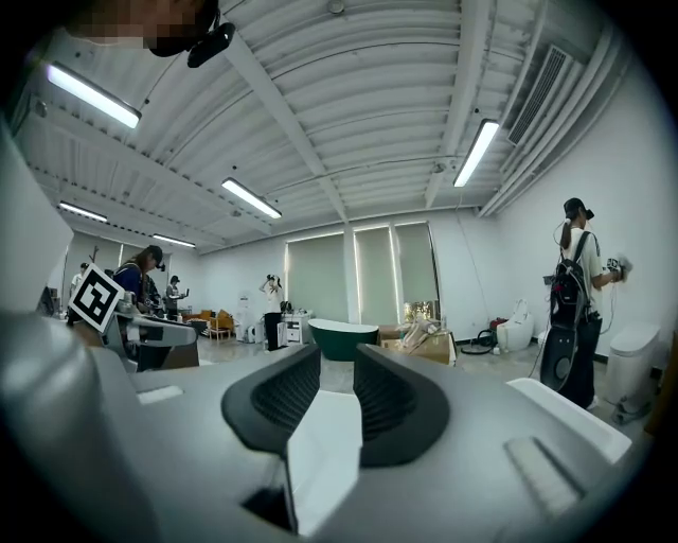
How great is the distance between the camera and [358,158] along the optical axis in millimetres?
2146

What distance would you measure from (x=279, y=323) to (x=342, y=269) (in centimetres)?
176.3

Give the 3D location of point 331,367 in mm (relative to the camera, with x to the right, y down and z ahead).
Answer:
(-62, 1612, 2266)

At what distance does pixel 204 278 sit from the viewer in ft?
14.561

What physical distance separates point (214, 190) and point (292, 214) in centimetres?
173.4

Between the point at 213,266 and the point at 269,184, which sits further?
the point at 213,266

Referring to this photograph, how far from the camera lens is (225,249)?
4.417 metres

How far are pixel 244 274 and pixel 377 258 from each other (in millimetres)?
3467

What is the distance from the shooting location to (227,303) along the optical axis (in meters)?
3.956

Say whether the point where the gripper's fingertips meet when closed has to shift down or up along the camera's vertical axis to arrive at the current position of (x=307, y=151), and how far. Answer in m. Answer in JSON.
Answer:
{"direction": "up", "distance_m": 1.486}

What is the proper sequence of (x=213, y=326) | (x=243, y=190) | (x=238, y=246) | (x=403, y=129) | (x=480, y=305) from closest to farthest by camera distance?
1. (x=403, y=129)
2. (x=243, y=190)
3. (x=480, y=305)
4. (x=213, y=326)
5. (x=238, y=246)

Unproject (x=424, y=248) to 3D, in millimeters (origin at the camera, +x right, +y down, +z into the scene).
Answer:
(1885, -341, 3125)

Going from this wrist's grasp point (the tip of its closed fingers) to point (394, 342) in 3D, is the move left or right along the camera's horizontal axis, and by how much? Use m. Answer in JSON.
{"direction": "right", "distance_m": 0.810}

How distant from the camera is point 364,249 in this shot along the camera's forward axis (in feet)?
11.384

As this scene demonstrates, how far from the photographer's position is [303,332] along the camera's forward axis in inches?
120.90

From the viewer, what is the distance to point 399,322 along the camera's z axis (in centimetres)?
299.4

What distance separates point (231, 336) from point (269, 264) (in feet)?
7.488

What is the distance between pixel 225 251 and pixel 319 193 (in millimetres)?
3567

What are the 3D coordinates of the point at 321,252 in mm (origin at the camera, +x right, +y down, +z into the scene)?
(-313, -275, 3676)

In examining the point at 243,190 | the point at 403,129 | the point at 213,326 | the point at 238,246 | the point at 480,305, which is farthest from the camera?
the point at 238,246

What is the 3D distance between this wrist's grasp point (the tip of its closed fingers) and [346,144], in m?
2.471

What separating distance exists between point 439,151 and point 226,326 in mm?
5890

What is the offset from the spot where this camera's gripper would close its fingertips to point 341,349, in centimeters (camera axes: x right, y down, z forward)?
(11.7, 135.5, 237.7)

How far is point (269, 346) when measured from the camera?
9.760 ft

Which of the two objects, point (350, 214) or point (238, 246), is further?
point (238, 246)

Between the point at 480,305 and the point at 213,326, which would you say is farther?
the point at 213,326

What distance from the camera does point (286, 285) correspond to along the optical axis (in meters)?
3.678
